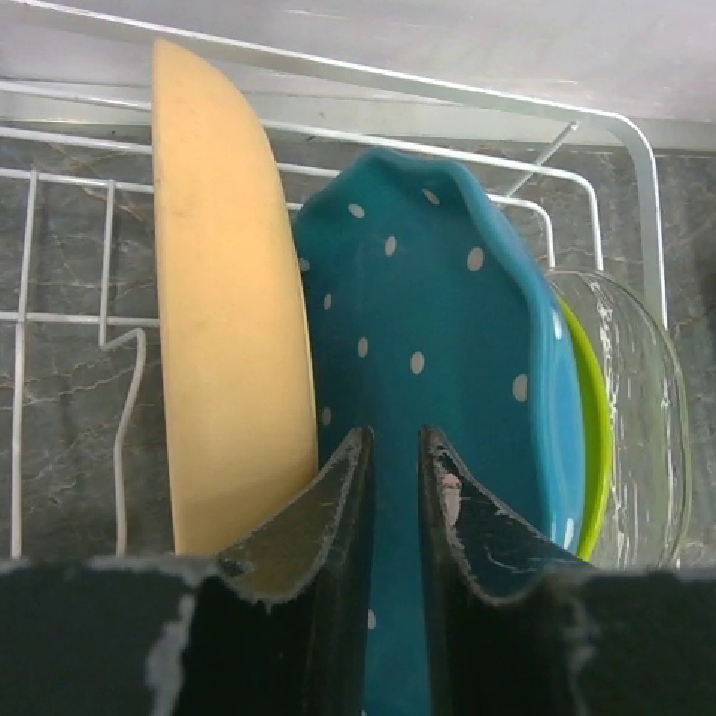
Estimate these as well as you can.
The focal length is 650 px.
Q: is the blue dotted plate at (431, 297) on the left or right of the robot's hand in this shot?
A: Right
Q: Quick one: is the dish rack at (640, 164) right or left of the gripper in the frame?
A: Right
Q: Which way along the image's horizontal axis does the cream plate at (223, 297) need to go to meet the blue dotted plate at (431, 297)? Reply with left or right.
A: Right
